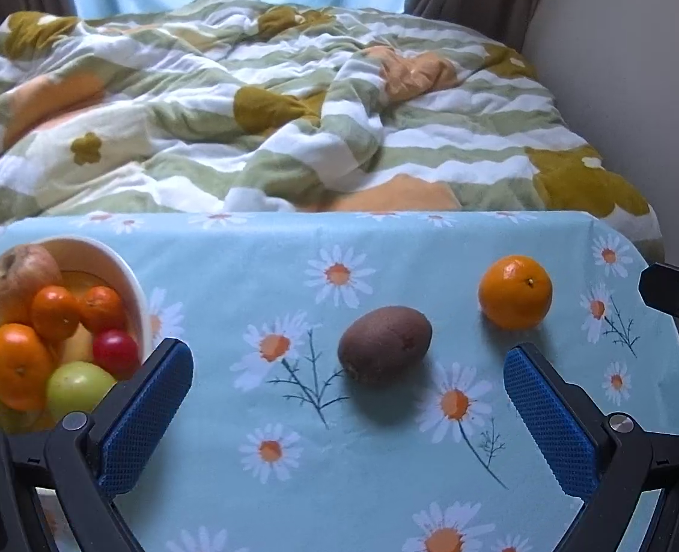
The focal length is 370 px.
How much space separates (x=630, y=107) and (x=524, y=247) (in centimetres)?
73.3

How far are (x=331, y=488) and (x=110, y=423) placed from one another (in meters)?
0.182

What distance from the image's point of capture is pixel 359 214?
33.9cm

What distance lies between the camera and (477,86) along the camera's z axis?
2.490 feet

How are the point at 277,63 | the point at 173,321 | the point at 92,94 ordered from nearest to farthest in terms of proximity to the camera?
the point at 173,321, the point at 92,94, the point at 277,63

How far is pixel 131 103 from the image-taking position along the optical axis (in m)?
0.570

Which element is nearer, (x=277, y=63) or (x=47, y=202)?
(x=47, y=202)

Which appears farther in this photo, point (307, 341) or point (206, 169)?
point (206, 169)

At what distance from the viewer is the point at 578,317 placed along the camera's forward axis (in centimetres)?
28.4

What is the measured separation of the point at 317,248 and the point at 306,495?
7.44 inches

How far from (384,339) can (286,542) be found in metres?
0.151

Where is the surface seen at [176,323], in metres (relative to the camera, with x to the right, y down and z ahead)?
(-0.121, 0.038, 0.257)

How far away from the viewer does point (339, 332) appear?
266 millimetres

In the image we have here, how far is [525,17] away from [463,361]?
1308 mm

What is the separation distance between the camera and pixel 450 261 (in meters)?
0.304

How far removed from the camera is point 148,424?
0.083 m

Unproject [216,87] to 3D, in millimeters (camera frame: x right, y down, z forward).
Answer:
(-240, -352, 613)

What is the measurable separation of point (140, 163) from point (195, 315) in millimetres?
458

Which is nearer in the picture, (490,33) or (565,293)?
(565,293)

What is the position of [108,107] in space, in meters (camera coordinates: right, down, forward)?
(-0.456, -0.313, 0.565)

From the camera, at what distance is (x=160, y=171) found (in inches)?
21.72

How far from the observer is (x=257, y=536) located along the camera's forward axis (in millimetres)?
190

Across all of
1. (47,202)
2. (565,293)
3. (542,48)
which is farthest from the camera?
(542,48)
